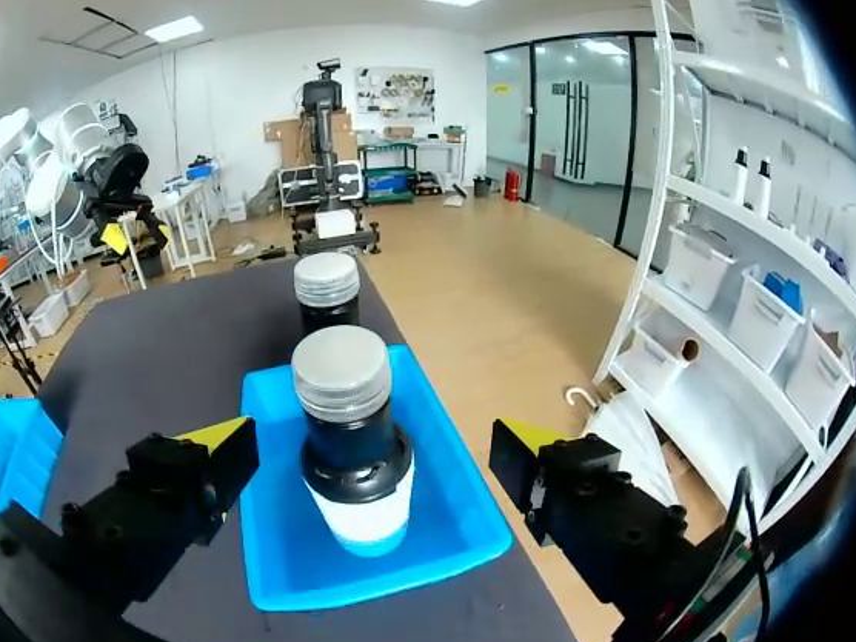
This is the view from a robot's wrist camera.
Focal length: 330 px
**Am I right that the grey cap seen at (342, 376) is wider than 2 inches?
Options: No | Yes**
No

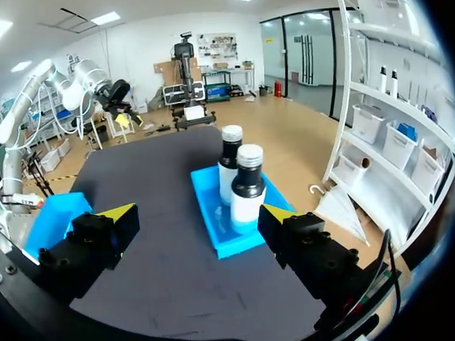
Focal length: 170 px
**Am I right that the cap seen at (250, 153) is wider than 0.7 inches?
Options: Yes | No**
Yes

